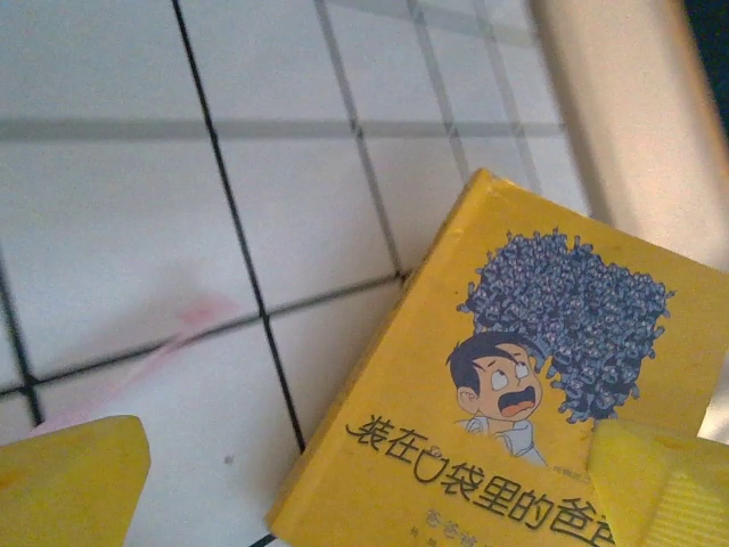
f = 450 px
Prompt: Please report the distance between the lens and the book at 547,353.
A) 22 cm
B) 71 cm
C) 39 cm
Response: A

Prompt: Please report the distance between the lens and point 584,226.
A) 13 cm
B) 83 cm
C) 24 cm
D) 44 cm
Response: C

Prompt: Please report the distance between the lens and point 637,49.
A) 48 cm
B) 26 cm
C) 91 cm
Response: A

